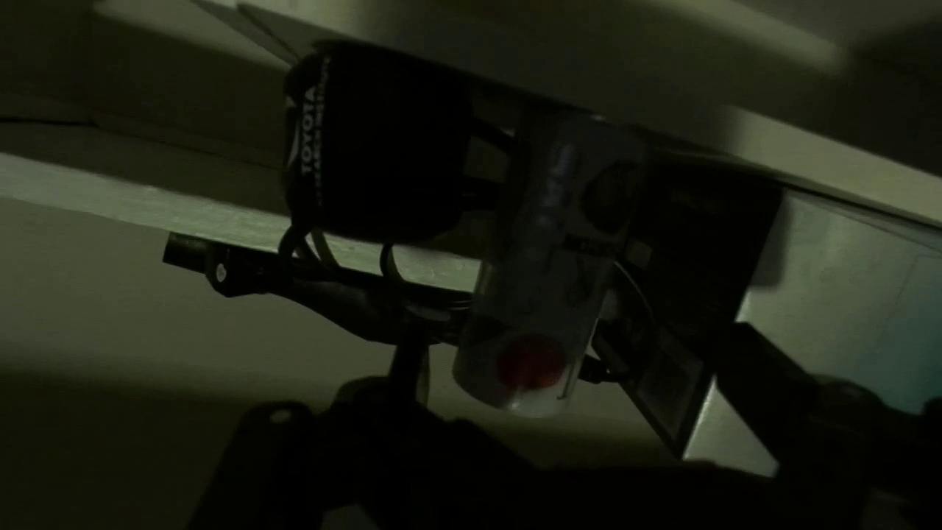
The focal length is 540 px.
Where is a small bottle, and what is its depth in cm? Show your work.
Location: (574, 175)
Edges: (510, 411), (591, 116)
Apparent size = sqrt((591 - 510)^2 + (411 - 116)^2) = 306 px
Real size: about 8.7 cm
Depth = focal length * real size / apparent size = 540 * 8.7 / 306 = 15.4 cm
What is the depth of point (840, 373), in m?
0.20
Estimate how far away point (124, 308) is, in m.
0.51
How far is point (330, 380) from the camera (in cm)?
57.9
